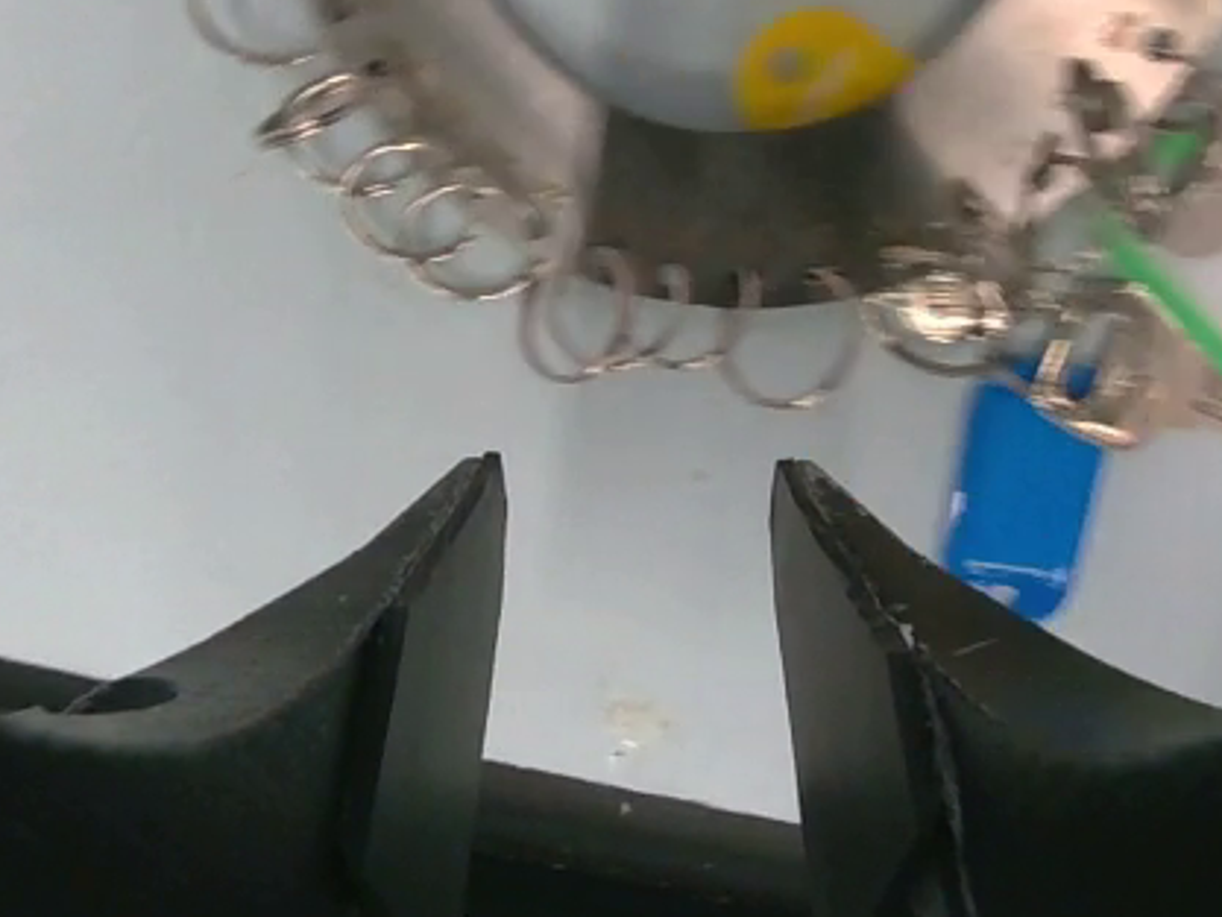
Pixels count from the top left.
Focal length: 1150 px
Check this for me: is the yellow tag seen at (819, 65) narrower than 3.8 cm?
A) Yes
B) No
Answer:
A)
In the image, to move the yellow tag seen at (819, 65) to the blue tag seen at (1027, 470), is the direction down or up?
A) down
B) up
Answer:
A)
In which horizontal direction must the blue tag seen at (1027, 470) be translated to be centred in the frame?
A) left
B) right
Answer:
A)
Which side of the image would the yellow tag seen at (819, 65) move toward on its way to the blue tag seen at (1027, 470), the left or the right?
A) left
B) right
Answer:
B)
